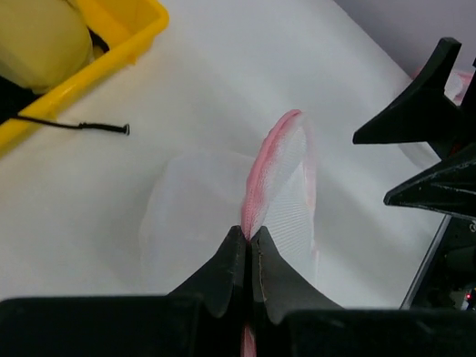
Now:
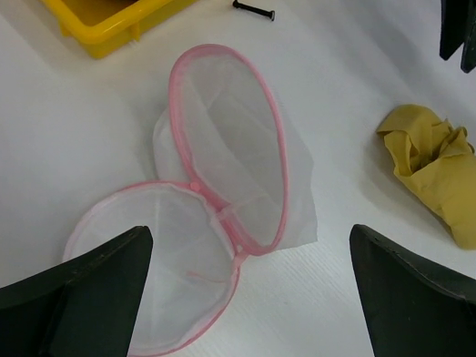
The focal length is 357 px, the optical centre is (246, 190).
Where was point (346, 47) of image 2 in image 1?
[213, 151]
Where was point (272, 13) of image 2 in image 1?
[126, 127]
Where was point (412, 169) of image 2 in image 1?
hidden
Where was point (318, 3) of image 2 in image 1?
[179, 105]
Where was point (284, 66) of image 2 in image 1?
[142, 187]
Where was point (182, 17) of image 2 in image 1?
[17, 151]
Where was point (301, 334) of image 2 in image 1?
out of view
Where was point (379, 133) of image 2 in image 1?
hidden
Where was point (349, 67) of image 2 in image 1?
[216, 173]
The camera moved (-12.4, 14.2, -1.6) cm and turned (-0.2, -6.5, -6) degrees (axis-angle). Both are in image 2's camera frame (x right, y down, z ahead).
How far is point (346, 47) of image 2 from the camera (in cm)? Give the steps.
In image 1: (213, 151)
Lens distortion: small
Without the rotation = (213, 151) rotated by (0.2, 6.5, 6) degrees = (258, 149)
Shift in y = 149 - 47 = 102 px
Pixels from centre = 149 - 190 = -41 px
Depth = (focal length × move down - pixels from centre × move ahead) / shift = (357 × 14.2 - (-41) × (-1.6)) / 102 = (5069.4 - 65.6) / 102 = 5003.8 / 102 = 49.1 cm
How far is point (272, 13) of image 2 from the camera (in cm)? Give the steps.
In image 1: (126, 127)
Lens distortion: small
Without the rotation = (126, 127) rotated by (0.2, 6.5, 6) degrees = (176, 118)
Shift in y = 118 - 13 = 105 px
Pixels from centre = 118 - 190 = -72 px
Depth = (focal length × move down - pixels from centre × move ahead) / shift = (357 × 14.2 - (-72) × (-1.6)) / 105 = (5069.4 - 115.2) / 105 = 4954.2 / 105 = 47.2 cm
